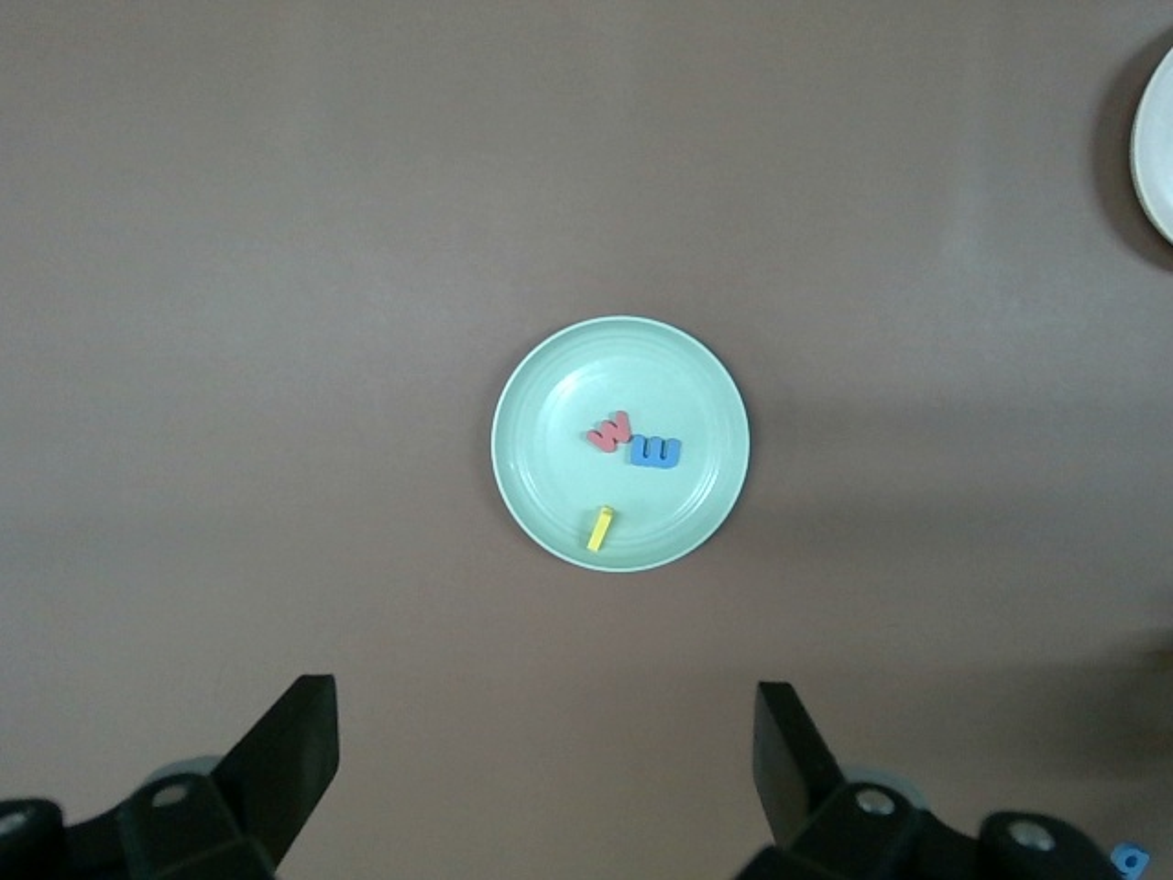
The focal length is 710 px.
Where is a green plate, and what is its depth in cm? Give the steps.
Pixel: (600, 367)
Edge pixels: (492, 444), (748, 444)
Span in pixels = 748 − 492 = 256 px
Actual span ≈ 20.0 cm
Depth = focal length × actual span / span in pixels = 710 × 20.0 / 256 = 55.5 cm
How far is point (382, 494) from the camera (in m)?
0.583
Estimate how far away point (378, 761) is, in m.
0.613
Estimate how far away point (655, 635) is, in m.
0.595
